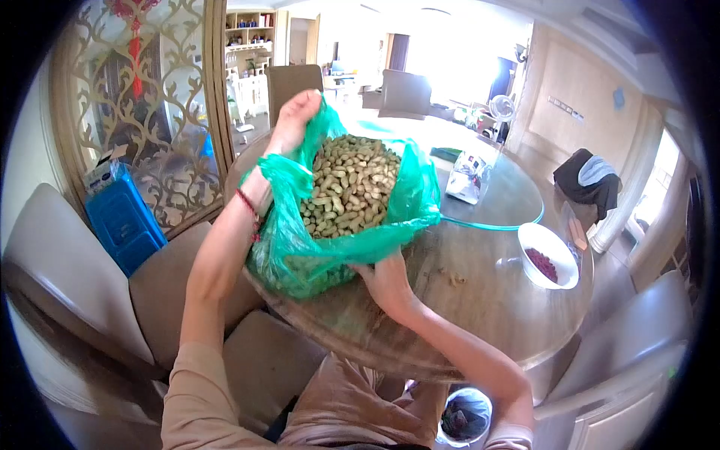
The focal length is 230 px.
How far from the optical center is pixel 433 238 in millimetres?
489

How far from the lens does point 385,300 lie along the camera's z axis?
305mm

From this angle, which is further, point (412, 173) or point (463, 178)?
point (463, 178)

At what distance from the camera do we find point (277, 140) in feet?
0.881

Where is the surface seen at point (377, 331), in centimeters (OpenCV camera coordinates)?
(3.7, 15.6, 33.2)

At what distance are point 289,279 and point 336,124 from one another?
0.229 meters

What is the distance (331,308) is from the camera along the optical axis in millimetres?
356

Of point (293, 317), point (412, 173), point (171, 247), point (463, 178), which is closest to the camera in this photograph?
point (293, 317)

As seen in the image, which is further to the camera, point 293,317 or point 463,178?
point 463,178

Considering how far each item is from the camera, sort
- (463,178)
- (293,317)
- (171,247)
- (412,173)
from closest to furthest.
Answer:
(293,317)
(412,173)
(463,178)
(171,247)

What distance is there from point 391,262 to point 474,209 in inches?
14.36

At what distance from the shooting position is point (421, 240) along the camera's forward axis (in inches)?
19.12

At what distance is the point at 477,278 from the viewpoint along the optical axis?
0.411m

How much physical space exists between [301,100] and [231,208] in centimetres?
17.2

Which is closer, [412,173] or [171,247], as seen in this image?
[412,173]

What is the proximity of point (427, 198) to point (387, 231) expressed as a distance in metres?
0.174

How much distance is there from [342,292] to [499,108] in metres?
2.493

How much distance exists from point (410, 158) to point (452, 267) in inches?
9.22

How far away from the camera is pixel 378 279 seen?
319 mm

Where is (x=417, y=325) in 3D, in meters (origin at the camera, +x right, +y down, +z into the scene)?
(0.086, 0.128, 0.284)

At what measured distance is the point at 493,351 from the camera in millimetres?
231

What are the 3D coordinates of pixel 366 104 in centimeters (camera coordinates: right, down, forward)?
(17.8, -164.4, 266.8)

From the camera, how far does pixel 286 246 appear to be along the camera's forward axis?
26.0cm
